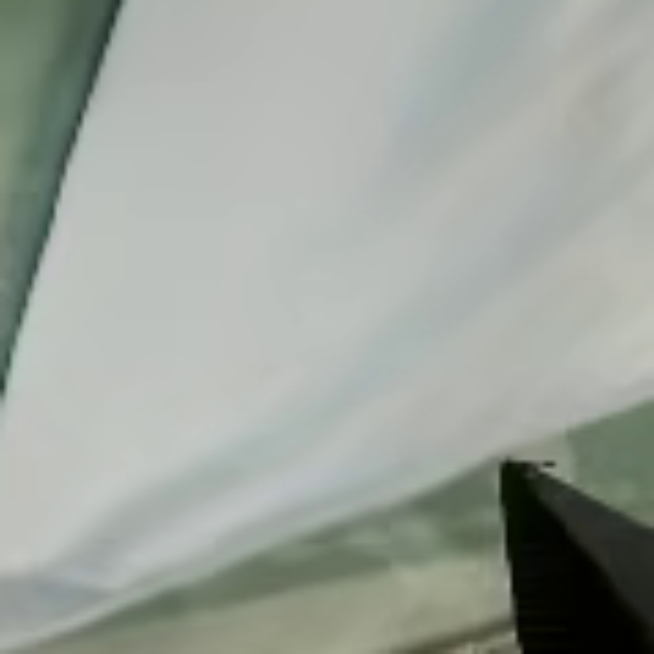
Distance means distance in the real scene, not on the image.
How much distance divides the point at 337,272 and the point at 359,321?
2.3 centimetres

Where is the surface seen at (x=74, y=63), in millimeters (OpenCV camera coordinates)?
(-43, -45, 224)

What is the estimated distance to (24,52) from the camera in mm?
216

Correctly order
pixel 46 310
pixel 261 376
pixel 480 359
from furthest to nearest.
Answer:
pixel 480 359
pixel 261 376
pixel 46 310

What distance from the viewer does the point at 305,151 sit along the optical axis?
277 millimetres

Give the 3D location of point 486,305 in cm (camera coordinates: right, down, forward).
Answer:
(4.4, -0.6, 36.9)

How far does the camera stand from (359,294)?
1.055 ft

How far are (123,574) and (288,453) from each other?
0.053 metres

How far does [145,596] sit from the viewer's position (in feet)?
1.091

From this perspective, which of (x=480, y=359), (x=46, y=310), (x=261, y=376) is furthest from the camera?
(x=480, y=359)

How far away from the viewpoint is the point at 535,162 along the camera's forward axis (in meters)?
0.342

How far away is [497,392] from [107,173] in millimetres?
193

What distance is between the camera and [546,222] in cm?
36.3

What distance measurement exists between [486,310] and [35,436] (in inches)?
5.80

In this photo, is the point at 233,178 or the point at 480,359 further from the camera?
the point at 480,359

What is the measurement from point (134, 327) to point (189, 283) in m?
0.015

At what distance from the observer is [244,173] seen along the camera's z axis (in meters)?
0.268

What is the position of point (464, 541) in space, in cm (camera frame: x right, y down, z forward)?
(4.7, 7.3, 45.5)

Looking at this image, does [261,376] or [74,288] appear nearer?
[74,288]

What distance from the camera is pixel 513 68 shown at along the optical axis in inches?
12.29

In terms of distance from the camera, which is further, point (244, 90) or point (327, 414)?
point (327, 414)

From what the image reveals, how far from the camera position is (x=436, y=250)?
334 millimetres

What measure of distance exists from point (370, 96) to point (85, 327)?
79 millimetres
